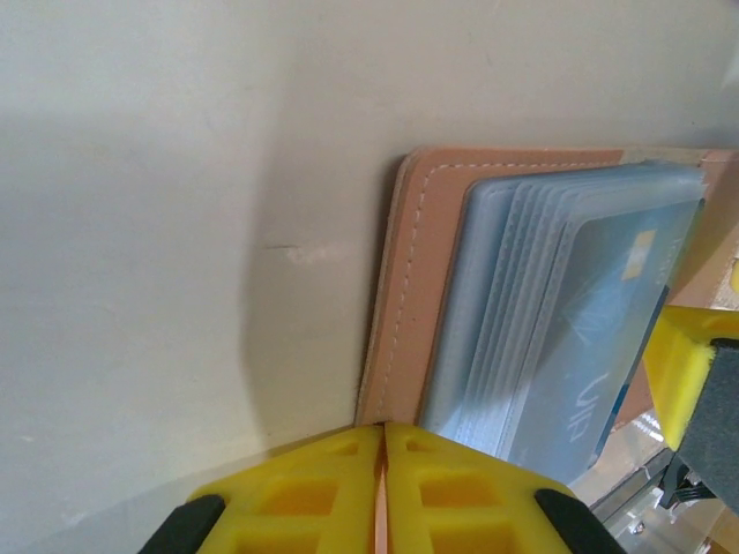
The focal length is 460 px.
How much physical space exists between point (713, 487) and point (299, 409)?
0.112 metres

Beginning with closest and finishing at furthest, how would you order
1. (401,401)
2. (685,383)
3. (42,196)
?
1. (42,196)
2. (401,401)
3. (685,383)

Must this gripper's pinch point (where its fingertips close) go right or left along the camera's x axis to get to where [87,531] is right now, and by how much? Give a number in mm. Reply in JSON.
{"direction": "left", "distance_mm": 42}

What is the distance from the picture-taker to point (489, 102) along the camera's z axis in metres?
0.074

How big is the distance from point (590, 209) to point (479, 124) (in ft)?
0.081

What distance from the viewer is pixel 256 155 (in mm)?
56

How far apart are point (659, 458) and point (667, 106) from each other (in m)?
0.248

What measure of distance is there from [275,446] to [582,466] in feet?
0.306

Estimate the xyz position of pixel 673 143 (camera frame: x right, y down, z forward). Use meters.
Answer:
(0.079, -0.035, 0.117)

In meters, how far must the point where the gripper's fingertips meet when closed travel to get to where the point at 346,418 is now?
0.012

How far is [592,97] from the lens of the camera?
90 mm

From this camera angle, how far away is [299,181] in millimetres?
61

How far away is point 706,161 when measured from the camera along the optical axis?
123 millimetres

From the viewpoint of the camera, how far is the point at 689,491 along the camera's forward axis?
314mm

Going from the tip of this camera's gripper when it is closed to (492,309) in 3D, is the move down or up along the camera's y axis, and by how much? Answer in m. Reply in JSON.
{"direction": "up", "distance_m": 0.029}

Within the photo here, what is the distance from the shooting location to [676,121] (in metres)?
0.113

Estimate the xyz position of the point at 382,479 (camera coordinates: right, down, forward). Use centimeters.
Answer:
(0.2, 3.6, 7.9)

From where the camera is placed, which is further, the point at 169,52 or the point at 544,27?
the point at 544,27

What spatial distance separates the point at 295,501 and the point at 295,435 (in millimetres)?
11

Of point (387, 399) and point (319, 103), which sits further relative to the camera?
point (387, 399)

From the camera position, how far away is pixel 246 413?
72 mm

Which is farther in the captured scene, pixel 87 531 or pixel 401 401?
pixel 401 401

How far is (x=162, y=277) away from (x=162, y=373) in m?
0.014

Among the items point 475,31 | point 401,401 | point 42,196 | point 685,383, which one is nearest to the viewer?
point 42,196

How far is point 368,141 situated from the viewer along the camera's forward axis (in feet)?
0.211

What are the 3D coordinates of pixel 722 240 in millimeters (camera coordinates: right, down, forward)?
(126, -13, 161)

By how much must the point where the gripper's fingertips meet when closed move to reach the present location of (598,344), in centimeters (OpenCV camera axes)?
(5.0, -1.9, 0.8)
